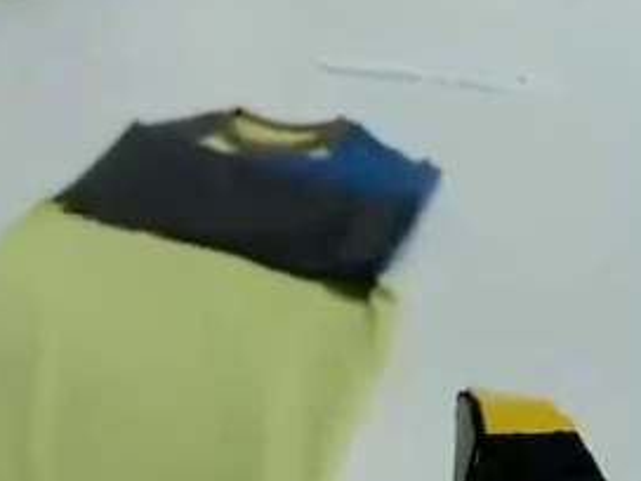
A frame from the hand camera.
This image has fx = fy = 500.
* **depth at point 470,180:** 0.425 metres
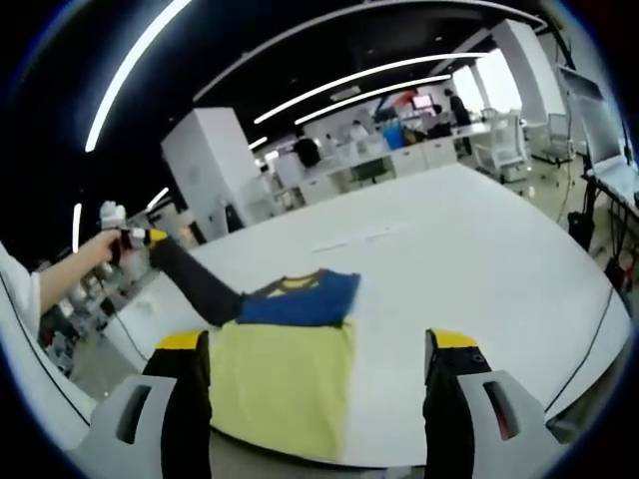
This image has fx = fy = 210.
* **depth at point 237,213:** 3.017 metres
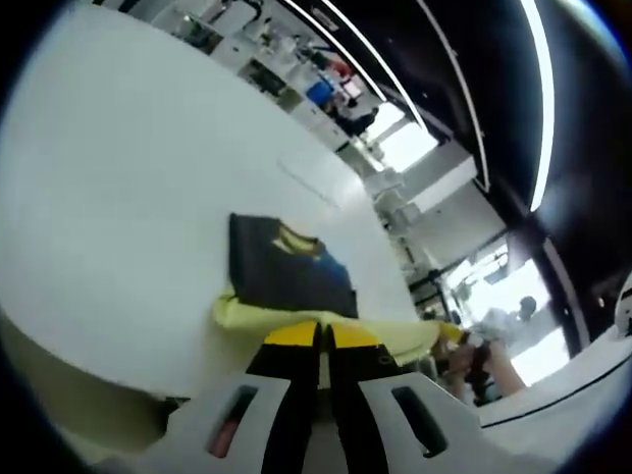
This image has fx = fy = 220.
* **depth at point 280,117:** 0.914 metres
